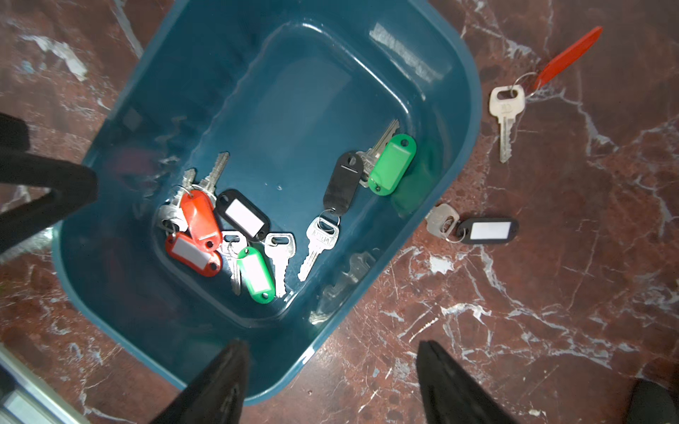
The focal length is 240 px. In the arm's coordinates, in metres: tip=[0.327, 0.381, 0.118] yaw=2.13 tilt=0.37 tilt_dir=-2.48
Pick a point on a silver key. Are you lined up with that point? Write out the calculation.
Silver key: pixel (321, 239)
Where the gripper would land: (336, 296)
Error right in the image ≈ -0.013 m
Error up in the image ≈ 0.021 m
Image right, in the arm's axes = (cos(yaw), sin(yaw)) = (cos(2.13), sin(2.13)) = (-0.531, 0.848)
Image up, in the arm's axes = (-sin(yaw), cos(yaw)) = (-0.848, -0.531)
Move = error right × image right + error up × image up = -0.013 × (-0.531, 0.848) + 0.021 × (-0.848, -0.531) = (-0.011, -0.022) m
New position = tip + move = (0.327, 0.381) + (-0.011, -0.022) = (0.316, 0.359) m
Length of the move = √((-0.011)² + (-0.022)²) = 0.025 m
Lined up (within 0.02 m)? 0.025 ≥ 0.02, so no
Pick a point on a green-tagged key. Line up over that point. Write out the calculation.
Green-tagged key: pixel (397, 156)
Where the gripper would land: (336, 296)
Error right in the image ≈ 0.045 m
Error up in the image ≈ 0.083 m
Image right, in the arm's axes = (cos(yaw), sin(yaw)) = (cos(2.13), sin(2.13)) = (-0.531, 0.848)
Image up, in the arm's axes = (-sin(yaw), cos(yaw)) = (-0.848, -0.531)
Move = error right × image right + error up × image up = 0.045 × (-0.531, 0.848) + 0.083 × (-0.848, -0.531) = (-0.094, -0.006) m
New position = tip + move = (0.327, 0.381) + (-0.094, -0.006) = (0.233, 0.375) m
Length of the move = √((-0.094)² + (-0.006)²) = 0.094 m
Already lined up (within 0.02 m)? 0.094 ≥ 0.02, so no
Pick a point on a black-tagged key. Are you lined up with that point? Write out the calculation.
Black-tagged key: pixel (345, 177)
Where the gripper would land: (336, 296)
Error right in the image ≈ 0.006 m
Error up in the image ≈ 0.068 m
Image right, in the arm's axes = (cos(yaw), sin(yaw)) = (cos(2.13), sin(2.13)) = (-0.531, 0.848)
Image up, in the arm's axes = (-sin(yaw), cos(yaw)) = (-0.848, -0.531)
Move = error right × image right + error up × image up = 0.006 × (-0.531, 0.848) + 0.068 × (-0.848, -0.531) = (-0.061, -0.031) m
New position = tip + move = (0.327, 0.381) + (-0.061, -0.031) = (0.266, 0.350) m
Length of the move = √((-0.061)² + (-0.031)²) = 0.068 m
Lined up (within 0.02 m)? 0.068 ≥ 0.02, so no
